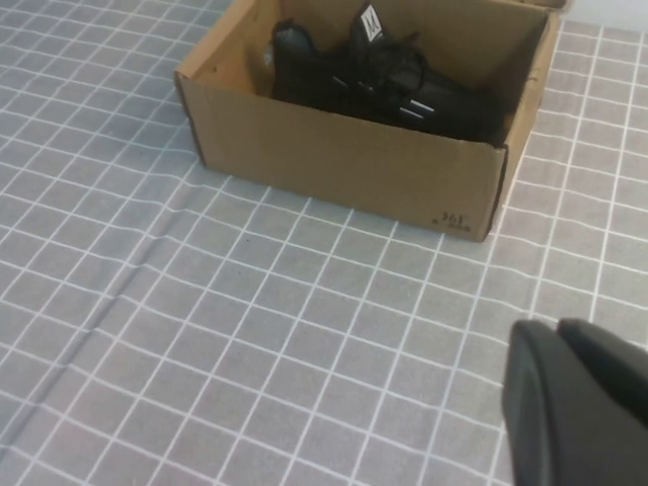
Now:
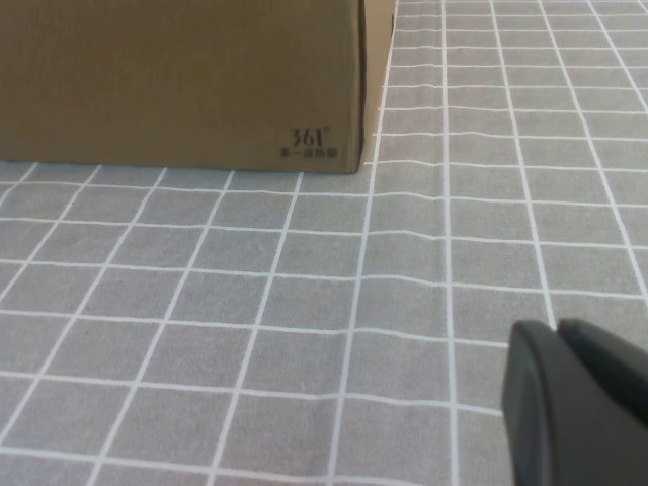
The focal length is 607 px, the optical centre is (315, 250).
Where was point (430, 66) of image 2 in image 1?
[563, 139]
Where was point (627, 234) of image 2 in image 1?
out of view
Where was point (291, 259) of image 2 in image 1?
[426, 307]
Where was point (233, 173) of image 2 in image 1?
[397, 223]
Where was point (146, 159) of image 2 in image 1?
[341, 202]
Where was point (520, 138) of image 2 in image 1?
[610, 233]
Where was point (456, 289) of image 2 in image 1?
hidden
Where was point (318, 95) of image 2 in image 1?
[465, 199]
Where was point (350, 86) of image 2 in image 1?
[488, 200]
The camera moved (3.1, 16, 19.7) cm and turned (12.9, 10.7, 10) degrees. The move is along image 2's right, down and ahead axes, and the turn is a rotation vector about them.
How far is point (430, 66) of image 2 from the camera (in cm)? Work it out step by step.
Match in image 1: (563, 139)
Lens distortion: small
Corrected for the turn = (563, 139) rotated by (-12.9, -10.7, -10) degrees = (426, 250)
Parallax in y = 250 - 66 = 184 px
Pixels from centre = 250 - 250 = 0 px
Depth = (focal length × move down - pixels from centre × move ahead) / parallax = (607 × 16 - 0 × 19.7) / 184 = (9712 - 0) / 184 = 9712 / 184 = 52.8 cm
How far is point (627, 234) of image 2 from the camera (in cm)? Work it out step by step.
Match in image 1: out of view, so can't triangulate
Estimated depth ≈ 34.4 cm
